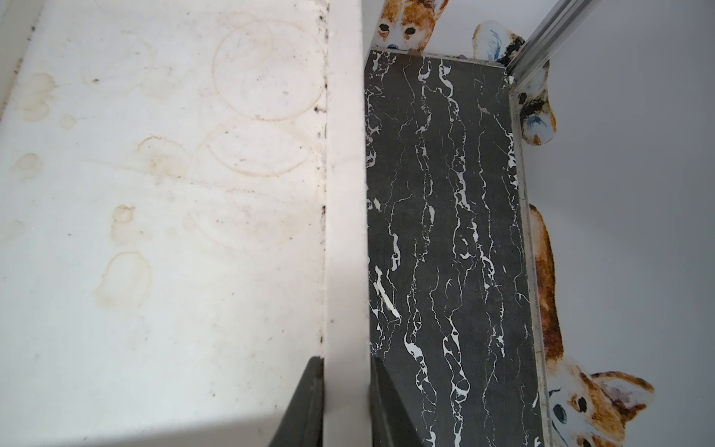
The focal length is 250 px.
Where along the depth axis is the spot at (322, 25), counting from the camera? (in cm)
13.2 cm.
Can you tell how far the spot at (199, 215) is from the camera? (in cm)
11.1 cm.
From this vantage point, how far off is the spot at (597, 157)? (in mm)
362 mm.
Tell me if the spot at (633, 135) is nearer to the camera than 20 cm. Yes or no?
No.
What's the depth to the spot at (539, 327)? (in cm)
37.9 cm.
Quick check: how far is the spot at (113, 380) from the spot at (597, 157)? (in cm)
54.1 cm.
